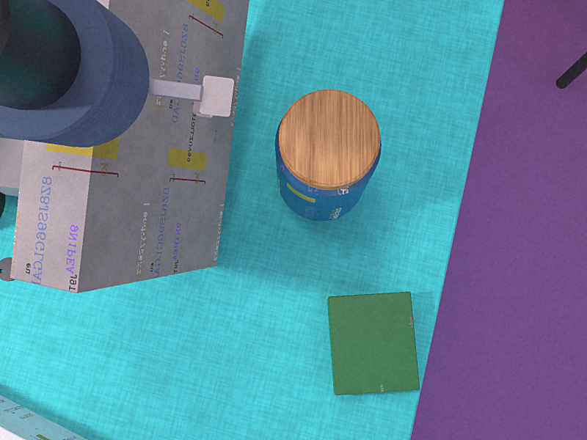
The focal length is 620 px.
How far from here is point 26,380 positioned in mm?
574

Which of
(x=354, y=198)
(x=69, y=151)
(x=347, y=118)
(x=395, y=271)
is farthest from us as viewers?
(x=395, y=271)

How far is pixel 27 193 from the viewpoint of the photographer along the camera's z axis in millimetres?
400

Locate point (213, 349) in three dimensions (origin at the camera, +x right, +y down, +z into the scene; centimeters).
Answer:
(-7.4, 12.1, 58.1)

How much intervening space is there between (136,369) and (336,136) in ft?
0.948

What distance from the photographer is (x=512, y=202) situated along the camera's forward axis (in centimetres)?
147.0

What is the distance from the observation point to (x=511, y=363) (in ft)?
4.605

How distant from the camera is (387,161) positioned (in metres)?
0.614

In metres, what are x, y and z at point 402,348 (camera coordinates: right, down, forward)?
(0.098, 0.116, 0.560)

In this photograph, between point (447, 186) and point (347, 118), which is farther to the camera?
point (447, 186)

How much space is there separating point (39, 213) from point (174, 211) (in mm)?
113

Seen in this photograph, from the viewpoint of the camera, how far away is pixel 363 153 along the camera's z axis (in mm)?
474

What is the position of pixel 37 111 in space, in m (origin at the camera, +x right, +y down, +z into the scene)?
(-0.117, -0.050, 0.285)

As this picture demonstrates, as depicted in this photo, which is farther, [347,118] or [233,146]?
[233,146]

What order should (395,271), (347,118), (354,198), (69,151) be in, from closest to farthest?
1. (69,151)
2. (347,118)
3. (354,198)
4. (395,271)

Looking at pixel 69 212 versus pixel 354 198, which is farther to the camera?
pixel 354 198

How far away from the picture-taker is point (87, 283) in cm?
39.6

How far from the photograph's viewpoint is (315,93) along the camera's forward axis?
1.581ft

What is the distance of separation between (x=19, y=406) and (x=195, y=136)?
0.979ft

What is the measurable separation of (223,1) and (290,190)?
16.4cm

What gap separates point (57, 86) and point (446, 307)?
1.267 metres

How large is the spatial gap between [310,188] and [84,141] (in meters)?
0.206

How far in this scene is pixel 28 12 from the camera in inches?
9.11
